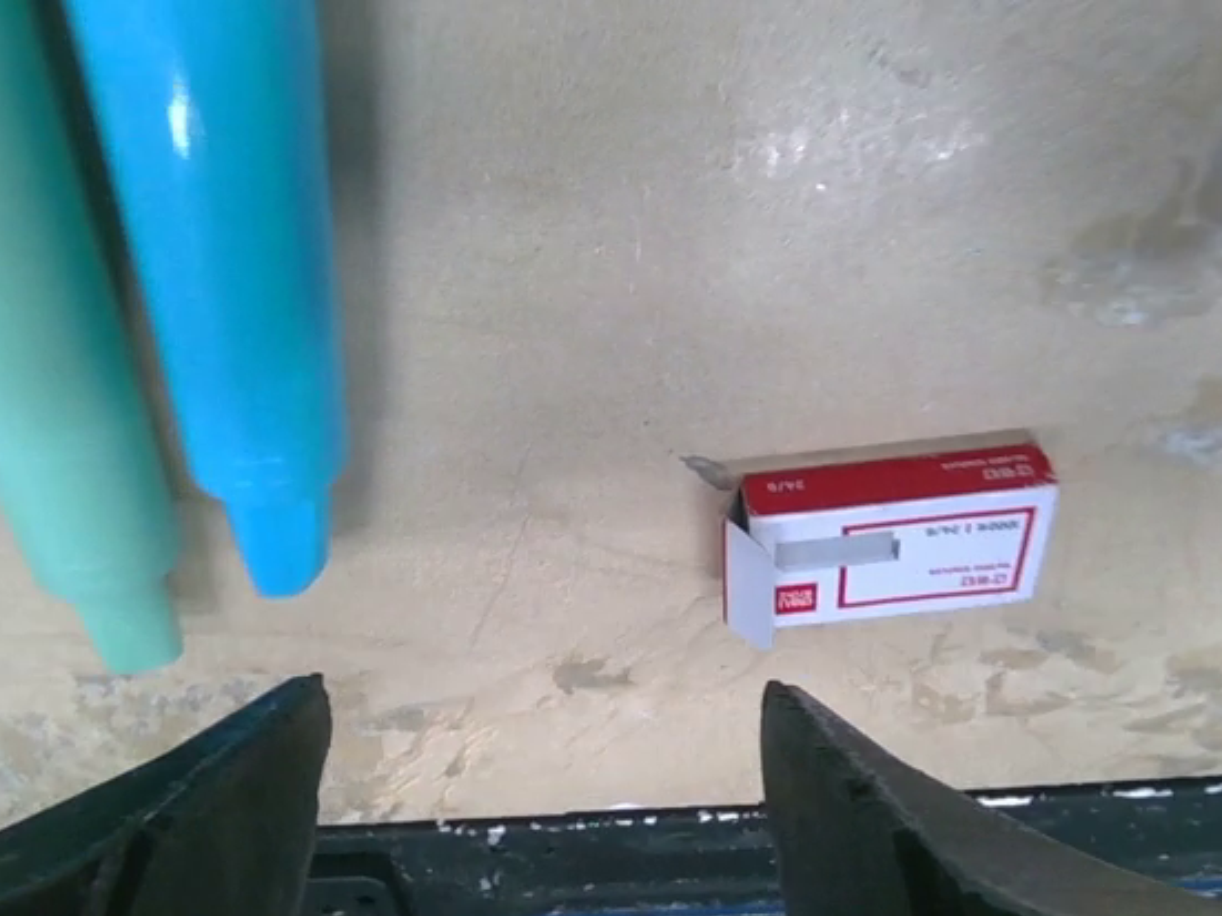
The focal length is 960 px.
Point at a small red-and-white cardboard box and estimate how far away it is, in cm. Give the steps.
Position in the image: (890, 533)
Endpoints: (723, 566), (1054, 505)
Size in pixels = √((1054 − 723)² + (566 − 505)²) = 337 px
Actual size ≈ 7.4 cm
Depth = focal length × actual size ÷ size in pixels = 960 × 7.4 ÷ 337 = 21.1 cm
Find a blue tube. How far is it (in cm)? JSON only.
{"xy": [198, 65], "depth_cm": 13.0}
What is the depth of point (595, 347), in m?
0.197
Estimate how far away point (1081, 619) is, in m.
0.257
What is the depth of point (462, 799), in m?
0.311
